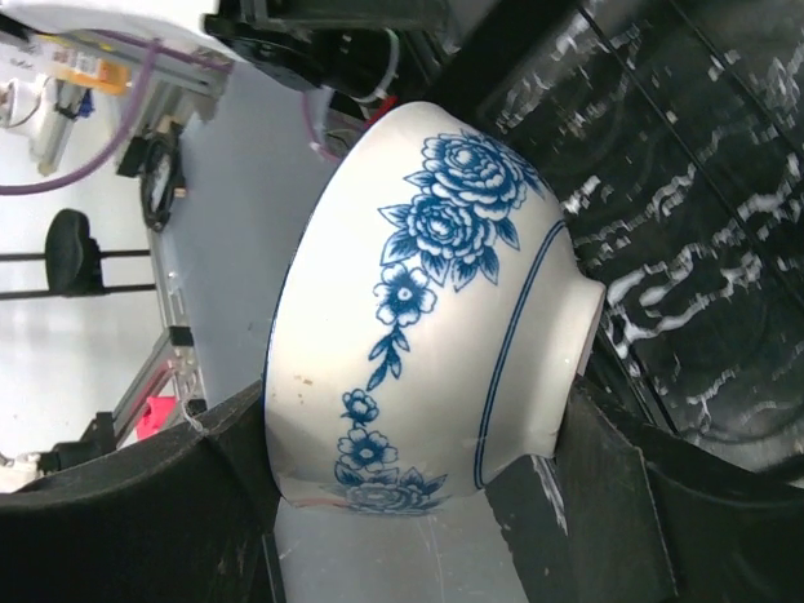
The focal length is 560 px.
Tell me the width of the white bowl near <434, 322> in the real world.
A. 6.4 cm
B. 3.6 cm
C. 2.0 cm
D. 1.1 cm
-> A
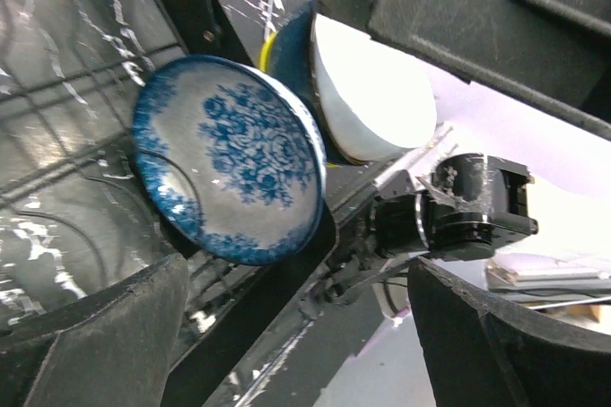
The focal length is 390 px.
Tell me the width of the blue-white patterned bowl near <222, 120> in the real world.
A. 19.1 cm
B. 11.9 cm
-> B
